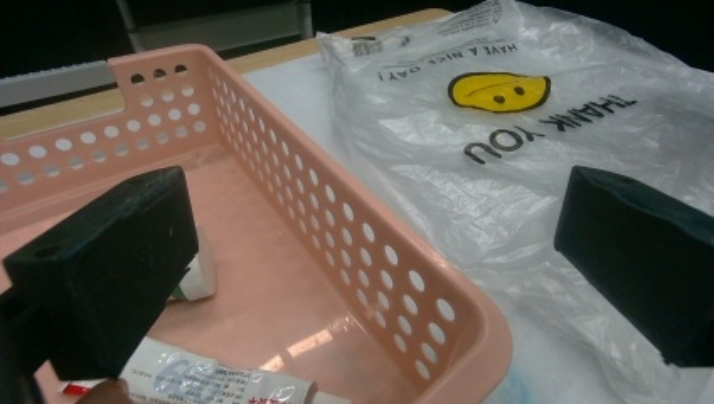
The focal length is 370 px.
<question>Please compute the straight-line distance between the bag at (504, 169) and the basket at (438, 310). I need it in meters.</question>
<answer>about 0.199 m</answer>
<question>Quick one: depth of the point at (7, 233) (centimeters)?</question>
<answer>about 24.1 cm</answer>
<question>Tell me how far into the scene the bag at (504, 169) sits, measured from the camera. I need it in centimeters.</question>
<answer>about 29.7 cm</answer>
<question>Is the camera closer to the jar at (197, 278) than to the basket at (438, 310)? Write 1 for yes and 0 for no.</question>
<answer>0</answer>
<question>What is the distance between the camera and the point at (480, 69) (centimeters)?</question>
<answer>about 42.3 cm</answer>
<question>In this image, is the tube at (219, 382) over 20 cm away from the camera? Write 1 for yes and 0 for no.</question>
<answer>0</answer>
